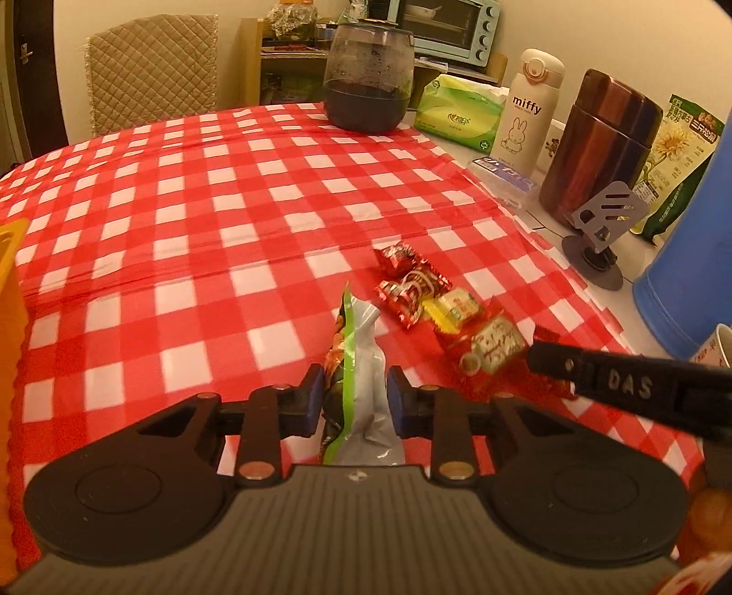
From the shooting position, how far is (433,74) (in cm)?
97.4

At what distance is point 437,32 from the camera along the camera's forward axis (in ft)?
3.069

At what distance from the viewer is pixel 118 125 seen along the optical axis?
78.8 centimetres

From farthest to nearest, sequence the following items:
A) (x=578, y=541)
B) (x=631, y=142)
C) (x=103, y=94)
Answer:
(x=103, y=94) → (x=631, y=142) → (x=578, y=541)

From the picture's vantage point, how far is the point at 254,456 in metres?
0.064

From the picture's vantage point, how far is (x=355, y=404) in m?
0.130

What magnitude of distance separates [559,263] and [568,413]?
0.165 meters

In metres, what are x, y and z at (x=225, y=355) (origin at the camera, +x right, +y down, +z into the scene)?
(-0.076, 0.038, 0.185)

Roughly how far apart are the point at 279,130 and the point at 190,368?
1.186 feet

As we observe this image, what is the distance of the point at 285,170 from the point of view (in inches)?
13.56

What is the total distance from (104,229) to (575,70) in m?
1.221

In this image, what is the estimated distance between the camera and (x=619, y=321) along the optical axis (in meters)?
0.255

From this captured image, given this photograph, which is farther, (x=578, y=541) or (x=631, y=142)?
(x=631, y=142)

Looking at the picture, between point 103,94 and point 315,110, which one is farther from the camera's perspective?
point 103,94

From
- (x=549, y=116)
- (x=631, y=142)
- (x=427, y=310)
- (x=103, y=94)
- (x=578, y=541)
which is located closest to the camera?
(x=578, y=541)

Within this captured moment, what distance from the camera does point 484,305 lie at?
9.50 inches

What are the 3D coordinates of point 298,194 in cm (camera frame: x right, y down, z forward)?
(-5.5, -9.0, 31.2)

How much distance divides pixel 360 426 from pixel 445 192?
28.2 centimetres

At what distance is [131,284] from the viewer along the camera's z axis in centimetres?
20.7

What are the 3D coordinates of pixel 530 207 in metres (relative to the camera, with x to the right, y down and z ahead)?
(0.220, -0.102, 0.380)

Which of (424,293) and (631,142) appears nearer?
(424,293)

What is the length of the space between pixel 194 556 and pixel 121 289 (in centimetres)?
22.5

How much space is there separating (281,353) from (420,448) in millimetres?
94
